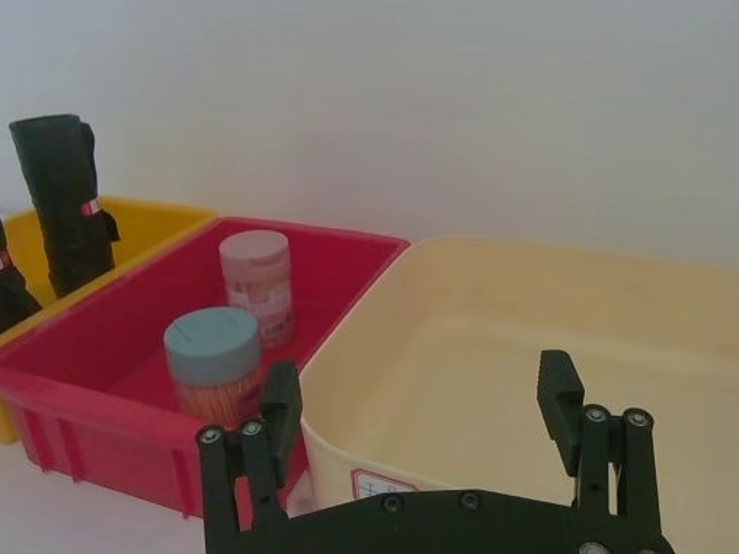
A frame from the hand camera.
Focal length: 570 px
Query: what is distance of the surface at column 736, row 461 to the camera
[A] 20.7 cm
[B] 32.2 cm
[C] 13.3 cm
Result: B
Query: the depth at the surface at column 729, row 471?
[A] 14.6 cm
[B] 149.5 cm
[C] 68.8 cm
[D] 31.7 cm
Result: D
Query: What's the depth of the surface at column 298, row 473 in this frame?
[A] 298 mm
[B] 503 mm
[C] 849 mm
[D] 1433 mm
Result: A
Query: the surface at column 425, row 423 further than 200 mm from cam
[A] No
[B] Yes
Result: B
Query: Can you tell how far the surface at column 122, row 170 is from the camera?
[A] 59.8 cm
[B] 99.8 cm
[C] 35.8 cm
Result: A
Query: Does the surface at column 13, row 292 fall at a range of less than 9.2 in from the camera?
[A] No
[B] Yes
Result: A
